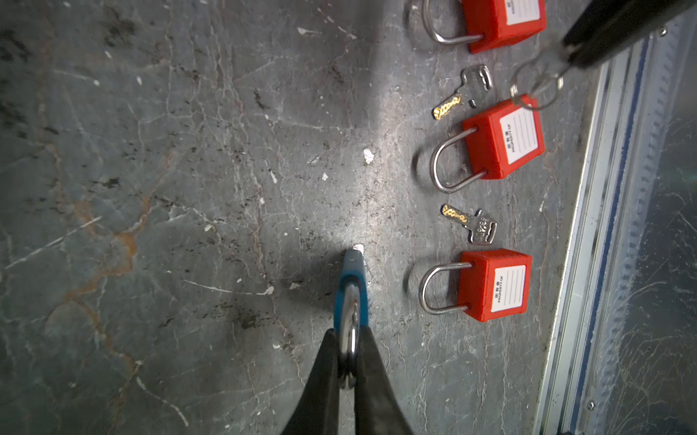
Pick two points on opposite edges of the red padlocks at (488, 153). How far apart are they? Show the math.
Real size ≈ 3.9 cm
Edges: (471, 118), (501, 178)
Size in the image = √((501 − 471)² + (178 − 118)²) = 67 px
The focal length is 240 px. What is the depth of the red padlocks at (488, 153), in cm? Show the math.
Depth = focal length × real size / size in the image = 240 × 3.9 / 67 = 14.0 cm
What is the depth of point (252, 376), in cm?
12.3
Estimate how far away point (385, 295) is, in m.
0.148
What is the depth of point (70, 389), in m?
0.096
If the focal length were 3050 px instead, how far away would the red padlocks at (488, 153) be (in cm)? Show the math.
Depth = focal length × real size / size in the image = 3050 × 3.9 / 67 = 177.5 cm
